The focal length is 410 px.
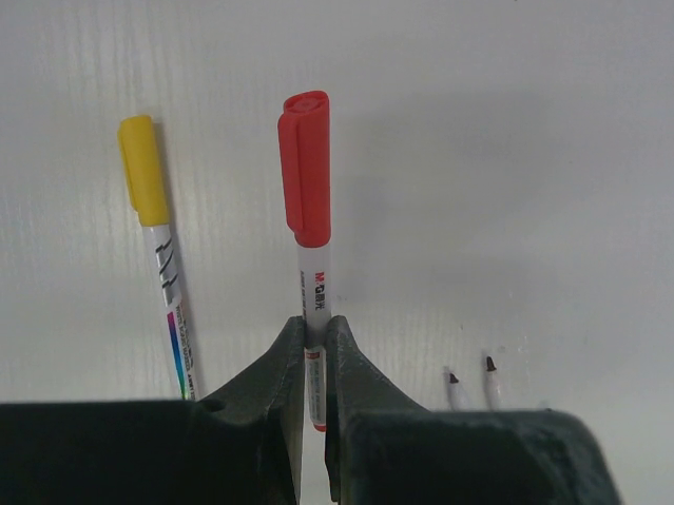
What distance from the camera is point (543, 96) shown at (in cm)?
17.9

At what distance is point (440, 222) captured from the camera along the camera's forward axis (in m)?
0.182

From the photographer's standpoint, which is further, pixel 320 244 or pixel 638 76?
pixel 638 76

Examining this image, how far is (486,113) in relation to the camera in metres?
0.177

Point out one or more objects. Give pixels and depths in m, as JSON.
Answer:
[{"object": "red pen", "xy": [312, 287], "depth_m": 0.125}, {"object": "yellow pen", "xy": [169, 285], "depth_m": 0.168}]

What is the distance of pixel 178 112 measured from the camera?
0.163 meters

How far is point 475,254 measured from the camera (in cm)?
18.7

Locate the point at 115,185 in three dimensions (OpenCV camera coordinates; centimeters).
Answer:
(-8.9, -2.7, 16.5)

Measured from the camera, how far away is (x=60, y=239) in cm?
16.6

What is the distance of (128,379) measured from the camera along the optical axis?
178 mm

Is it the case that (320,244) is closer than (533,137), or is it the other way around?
(320,244)

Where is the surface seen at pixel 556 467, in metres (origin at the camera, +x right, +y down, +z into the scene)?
(0.017, 0.017, 0.031)

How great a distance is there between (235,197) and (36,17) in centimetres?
9.7

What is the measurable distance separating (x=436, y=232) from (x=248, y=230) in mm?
82

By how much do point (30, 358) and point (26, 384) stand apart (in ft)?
0.038

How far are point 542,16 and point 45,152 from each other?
0.694ft

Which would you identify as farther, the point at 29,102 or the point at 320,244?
the point at 29,102

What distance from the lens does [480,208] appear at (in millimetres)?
183
